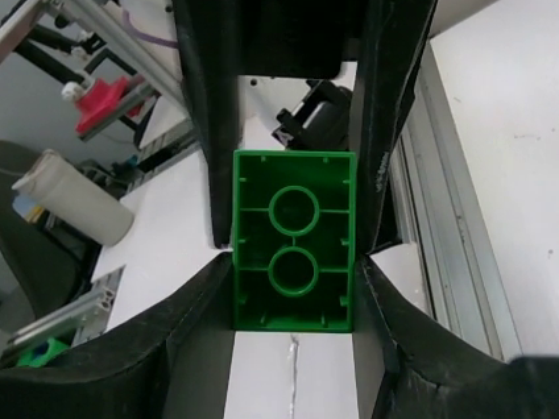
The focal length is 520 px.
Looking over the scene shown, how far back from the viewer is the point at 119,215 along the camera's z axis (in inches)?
36.97

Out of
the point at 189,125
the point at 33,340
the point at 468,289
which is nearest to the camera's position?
the point at 468,289

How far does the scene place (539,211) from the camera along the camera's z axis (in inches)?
17.36

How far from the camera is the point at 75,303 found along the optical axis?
85.7cm

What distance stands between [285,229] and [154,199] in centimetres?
86.1

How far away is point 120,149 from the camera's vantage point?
9.287 feet

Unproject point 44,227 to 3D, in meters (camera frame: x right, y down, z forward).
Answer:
(-0.997, 0.074, 2.262)

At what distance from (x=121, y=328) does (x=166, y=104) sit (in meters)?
1.209

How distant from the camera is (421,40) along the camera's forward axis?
13.7cm

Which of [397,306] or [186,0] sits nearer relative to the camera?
[397,306]

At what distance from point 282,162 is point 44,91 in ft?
9.182

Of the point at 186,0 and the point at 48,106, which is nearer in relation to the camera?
the point at 186,0

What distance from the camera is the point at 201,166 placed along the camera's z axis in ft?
3.027

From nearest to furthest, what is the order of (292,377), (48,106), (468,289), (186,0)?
1. (186,0)
2. (468,289)
3. (292,377)
4. (48,106)

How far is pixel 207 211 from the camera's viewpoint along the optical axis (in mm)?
813

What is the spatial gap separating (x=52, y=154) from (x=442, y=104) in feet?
2.071

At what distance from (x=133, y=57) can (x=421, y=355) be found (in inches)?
30.64

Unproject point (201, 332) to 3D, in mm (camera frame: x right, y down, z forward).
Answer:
(-15, 23, 99)

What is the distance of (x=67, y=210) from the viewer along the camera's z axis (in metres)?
0.886

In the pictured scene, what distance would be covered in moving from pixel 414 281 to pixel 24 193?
66.5 centimetres

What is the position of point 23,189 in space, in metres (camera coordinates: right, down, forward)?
(-0.410, -0.033, 0.854)

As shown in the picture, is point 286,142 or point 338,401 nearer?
point 338,401

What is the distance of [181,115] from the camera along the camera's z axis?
114.2 cm
